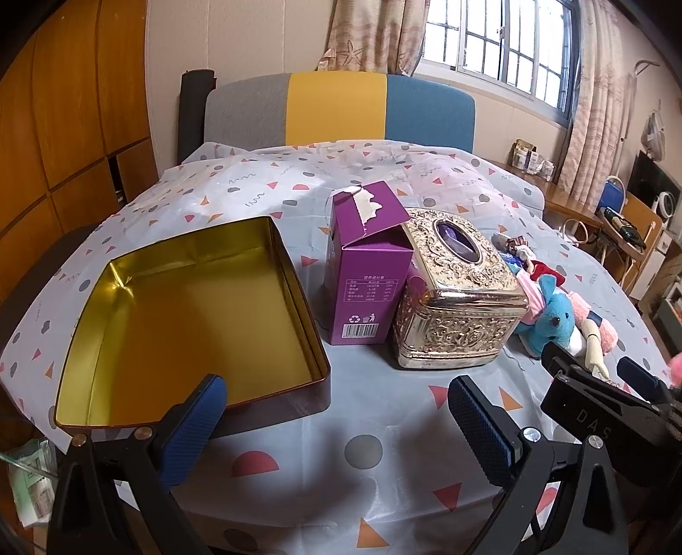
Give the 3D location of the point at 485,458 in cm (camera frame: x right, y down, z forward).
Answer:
(5.0, 6.0, 6.5)

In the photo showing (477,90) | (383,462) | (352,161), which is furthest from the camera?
(477,90)

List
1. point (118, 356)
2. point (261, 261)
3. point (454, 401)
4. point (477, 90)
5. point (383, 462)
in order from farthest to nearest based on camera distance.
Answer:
point (477, 90) > point (261, 261) > point (118, 356) > point (383, 462) > point (454, 401)

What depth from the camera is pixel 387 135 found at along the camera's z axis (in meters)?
0.902

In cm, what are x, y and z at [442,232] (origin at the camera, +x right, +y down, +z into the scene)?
(10.9, -5.0, 26.8)

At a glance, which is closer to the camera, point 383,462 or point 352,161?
point 383,462

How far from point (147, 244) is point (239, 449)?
433 millimetres

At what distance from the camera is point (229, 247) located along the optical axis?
1.221 ft

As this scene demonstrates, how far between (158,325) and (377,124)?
96.0 cm

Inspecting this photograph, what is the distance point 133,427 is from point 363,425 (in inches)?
7.38

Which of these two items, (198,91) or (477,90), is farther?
(477,90)

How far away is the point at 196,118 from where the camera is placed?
0.909 meters

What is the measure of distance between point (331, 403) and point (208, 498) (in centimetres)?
13.9

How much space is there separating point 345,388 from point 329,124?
3.143 ft

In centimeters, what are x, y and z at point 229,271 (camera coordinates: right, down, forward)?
(-15.5, -1.0, 34.8)

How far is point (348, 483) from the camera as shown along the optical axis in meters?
0.157

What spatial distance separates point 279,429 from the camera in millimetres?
190

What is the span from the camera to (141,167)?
1053mm

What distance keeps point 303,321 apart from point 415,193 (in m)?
0.502

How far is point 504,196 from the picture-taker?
1.953ft

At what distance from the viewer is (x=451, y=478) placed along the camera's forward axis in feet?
0.513

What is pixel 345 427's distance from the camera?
0.196 meters

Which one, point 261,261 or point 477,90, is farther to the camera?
point 477,90
